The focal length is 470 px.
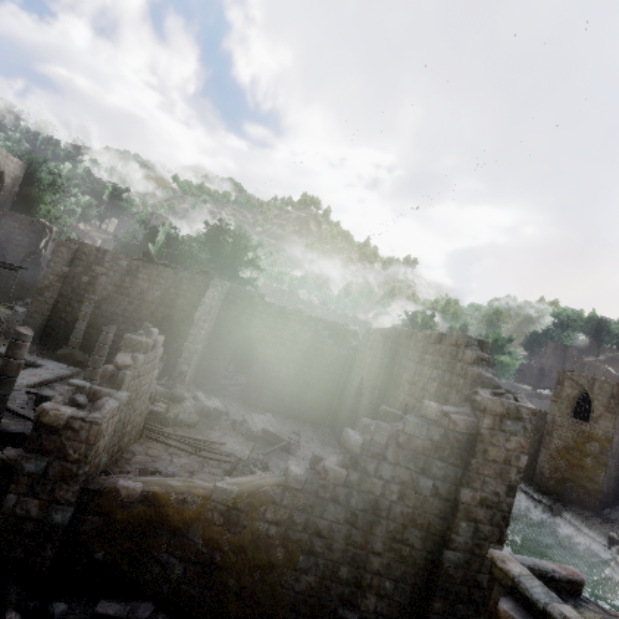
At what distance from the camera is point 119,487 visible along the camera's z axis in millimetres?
11098

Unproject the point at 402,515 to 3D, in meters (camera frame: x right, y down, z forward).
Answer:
(2.24, 4.86, 11.66)

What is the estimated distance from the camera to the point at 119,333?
30337 millimetres

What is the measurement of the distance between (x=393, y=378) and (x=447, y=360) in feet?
18.7

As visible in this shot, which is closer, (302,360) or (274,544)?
(274,544)

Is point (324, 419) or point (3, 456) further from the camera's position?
point (324, 419)

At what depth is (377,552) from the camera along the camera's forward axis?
38.2ft

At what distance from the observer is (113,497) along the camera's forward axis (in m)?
11.1

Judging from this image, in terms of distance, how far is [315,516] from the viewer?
455 inches

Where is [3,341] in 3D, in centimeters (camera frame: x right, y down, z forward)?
(-1615, 159, 2601)

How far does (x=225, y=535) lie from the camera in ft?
37.2

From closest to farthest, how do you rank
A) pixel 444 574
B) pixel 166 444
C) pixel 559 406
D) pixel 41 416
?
pixel 41 416 < pixel 444 574 < pixel 166 444 < pixel 559 406

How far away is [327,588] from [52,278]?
25.7 meters

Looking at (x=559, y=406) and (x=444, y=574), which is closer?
(x=444, y=574)

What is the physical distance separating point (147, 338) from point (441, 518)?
9.45 metres

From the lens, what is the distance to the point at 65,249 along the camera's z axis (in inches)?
1168

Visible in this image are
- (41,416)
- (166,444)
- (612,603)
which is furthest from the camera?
(612,603)

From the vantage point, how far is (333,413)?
3099 centimetres

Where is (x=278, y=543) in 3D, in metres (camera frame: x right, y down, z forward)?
(-0.68, 5.33, 11.45)

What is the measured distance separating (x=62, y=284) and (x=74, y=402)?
2125 cm

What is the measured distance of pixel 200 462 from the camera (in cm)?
1772

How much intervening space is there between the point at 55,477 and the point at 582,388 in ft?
151

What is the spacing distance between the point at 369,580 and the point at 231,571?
3.21 meters
